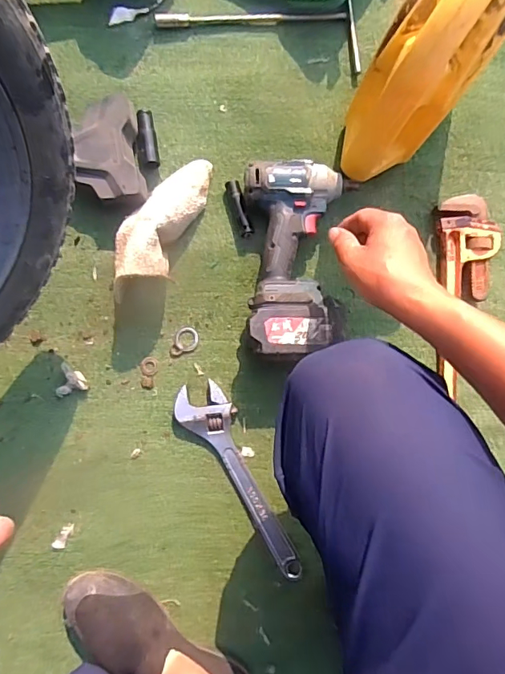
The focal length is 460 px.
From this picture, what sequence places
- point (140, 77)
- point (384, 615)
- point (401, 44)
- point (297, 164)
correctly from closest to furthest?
1. point (384, 615)
2. point (401, 44)
3. point (297, 164)
4. point (140, 77)

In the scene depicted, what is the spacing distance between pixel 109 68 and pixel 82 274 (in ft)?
0.984

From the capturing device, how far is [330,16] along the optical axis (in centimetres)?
67.8

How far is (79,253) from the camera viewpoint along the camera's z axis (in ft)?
2.092

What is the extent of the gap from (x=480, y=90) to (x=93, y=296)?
64.3 centimetres

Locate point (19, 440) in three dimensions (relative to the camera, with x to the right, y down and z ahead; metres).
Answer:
(-0.319, 0.142, 0.633)

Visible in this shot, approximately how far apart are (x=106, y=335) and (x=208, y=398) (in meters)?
0.166

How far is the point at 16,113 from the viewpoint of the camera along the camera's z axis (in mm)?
386

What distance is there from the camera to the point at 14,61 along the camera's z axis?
36.0 cm

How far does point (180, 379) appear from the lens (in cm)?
63.3

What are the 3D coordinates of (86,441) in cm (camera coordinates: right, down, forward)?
(-22.7, 14.3, 63.1)

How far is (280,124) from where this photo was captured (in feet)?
2.167

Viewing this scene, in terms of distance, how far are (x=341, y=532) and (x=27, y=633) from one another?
524 mm

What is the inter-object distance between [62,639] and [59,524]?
161 millimetres

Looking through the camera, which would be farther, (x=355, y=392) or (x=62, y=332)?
(x=62, y=332)

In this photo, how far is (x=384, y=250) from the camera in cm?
44.5

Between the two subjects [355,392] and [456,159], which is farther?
[456,159]

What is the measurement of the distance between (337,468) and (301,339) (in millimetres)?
221

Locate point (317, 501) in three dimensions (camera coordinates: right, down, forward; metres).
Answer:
(0.053, 0.135, 0.378)

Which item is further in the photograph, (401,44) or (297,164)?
(297,164)

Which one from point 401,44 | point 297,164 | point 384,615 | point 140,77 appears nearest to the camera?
point 384,615

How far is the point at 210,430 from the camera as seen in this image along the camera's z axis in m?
0.617

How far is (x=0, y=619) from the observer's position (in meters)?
0.625
